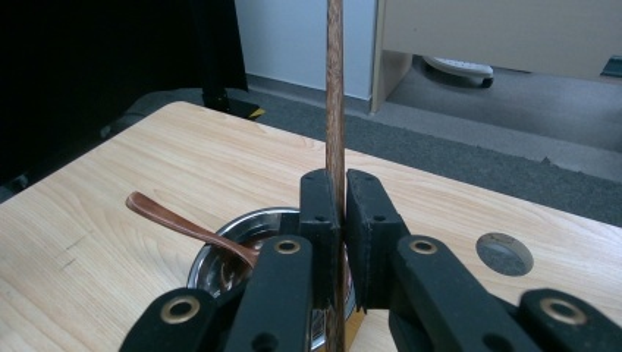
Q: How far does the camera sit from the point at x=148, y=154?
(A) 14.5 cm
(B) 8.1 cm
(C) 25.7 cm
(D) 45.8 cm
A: D
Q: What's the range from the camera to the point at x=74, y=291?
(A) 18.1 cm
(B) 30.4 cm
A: B
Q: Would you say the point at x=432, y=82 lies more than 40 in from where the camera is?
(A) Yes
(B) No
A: A
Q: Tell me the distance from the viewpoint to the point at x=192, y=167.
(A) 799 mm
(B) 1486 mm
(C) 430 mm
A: C
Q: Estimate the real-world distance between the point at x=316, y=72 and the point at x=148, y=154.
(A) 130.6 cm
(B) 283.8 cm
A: A
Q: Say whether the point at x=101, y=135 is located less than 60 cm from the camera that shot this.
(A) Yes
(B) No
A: B
